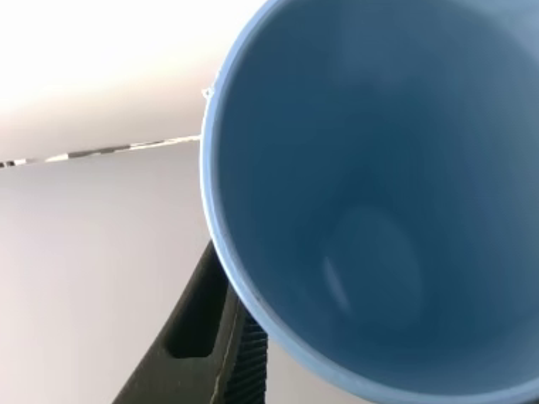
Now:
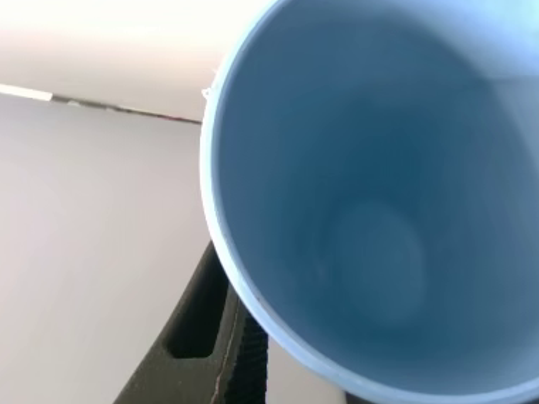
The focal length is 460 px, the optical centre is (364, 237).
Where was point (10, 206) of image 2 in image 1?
[70, 263]
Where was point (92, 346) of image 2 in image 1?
hidden
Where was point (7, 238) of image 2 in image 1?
[76, 294]
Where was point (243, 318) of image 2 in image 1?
on the gripper
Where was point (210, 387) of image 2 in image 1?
on the gripper
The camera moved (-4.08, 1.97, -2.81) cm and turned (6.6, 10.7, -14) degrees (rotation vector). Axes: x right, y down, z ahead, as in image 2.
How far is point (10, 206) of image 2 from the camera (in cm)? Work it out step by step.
Same point in image 1: (70, 263)
Lens distortion: small
Corrected for the turn = (70, 263) rotated by (-6.6, -10.7, 14) degrees = (-74, 229)
Disparity in x = -74 - 10 = -84 px
Pixels from centre = -74 - 364 = -438 px
Depth = (focal length * move right - pixels from centre * move ahead) / disparity = (460 * (-4.08) - (-438) * (-2.81)) / (-84) = (-1876.8 - 1230.78) / (-84) = -3107.58 / (-84) = 37.0 cm
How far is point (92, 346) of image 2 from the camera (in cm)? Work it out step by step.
Same point in image 1: hidden, so can't triangulate
Depth by eye ~ 34.9 cm
